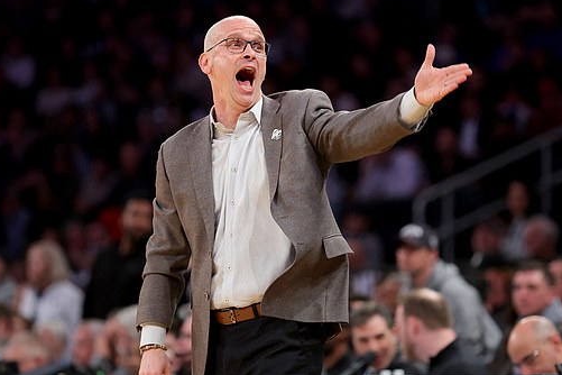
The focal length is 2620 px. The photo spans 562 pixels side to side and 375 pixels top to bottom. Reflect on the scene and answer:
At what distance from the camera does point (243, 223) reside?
807 cm

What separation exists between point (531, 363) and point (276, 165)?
15.3ft

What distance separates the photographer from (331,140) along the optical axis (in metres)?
7.77

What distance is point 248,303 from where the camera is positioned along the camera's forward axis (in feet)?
26.0

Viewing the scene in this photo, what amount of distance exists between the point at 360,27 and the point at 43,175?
378 cm

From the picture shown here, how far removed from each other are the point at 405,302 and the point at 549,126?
26.6ft

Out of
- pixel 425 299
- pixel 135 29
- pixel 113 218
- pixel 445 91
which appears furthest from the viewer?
pixel 135 29

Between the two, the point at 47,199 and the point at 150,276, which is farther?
the point at 47,199

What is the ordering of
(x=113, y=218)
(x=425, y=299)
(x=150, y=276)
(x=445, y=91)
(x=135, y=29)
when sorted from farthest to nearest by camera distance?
(x=135, y=29), (x=113, y=218), (x=425, y=299), (x=150, y=276), (x=445, y=91)

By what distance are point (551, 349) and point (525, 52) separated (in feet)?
38.3

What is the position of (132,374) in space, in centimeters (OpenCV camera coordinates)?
(-87, 110, 1539)

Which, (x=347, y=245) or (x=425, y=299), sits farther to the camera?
(x=425, y=299)

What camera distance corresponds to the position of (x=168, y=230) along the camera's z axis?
28.1 ft

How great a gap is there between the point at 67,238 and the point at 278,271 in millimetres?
17900

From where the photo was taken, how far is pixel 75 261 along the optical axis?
25289 millimetres

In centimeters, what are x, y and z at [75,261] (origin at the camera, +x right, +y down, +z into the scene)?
(-198, 71, 2529)

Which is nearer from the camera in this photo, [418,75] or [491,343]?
[418,75]

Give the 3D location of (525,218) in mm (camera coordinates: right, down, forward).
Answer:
(1996, 252, 21371)

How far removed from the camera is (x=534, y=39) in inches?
951

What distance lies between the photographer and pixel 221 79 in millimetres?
8346

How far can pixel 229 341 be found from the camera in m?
7.97

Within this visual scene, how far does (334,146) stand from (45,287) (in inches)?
541

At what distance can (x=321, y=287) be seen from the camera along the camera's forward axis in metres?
7.88
